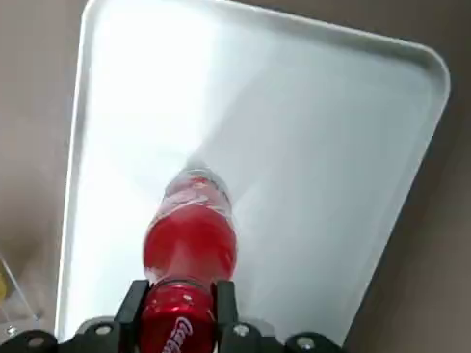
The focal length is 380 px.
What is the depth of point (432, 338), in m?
0.35
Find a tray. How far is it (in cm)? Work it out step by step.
Position in the image: (312, 114)
Endpoints: (71, 156), (408, 188)
Size in the image = √((408 - 71)² + (188 - 156)²) = 339 px
Real size ≈ 27.4 cm
Distance from the camera = focal length × real size / size in the image = 380 × 27.4 / 339 = 30.7 cm
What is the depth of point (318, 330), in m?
0.35
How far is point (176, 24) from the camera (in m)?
0.27
